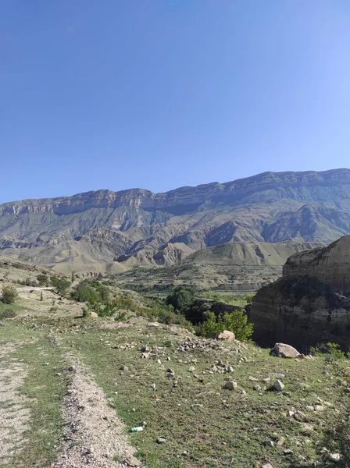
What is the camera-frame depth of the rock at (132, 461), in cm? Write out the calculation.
Edges: (124, 461), (140, 461)
Real size parallel to the image plane ≈ 31.4 cm
Size in the image = 140 - 124 = 16 px
Focal length ≈ 320 px
Depth = focal length × real size / size in the image = 320 × 31.4 / 16 = 628.0 cm
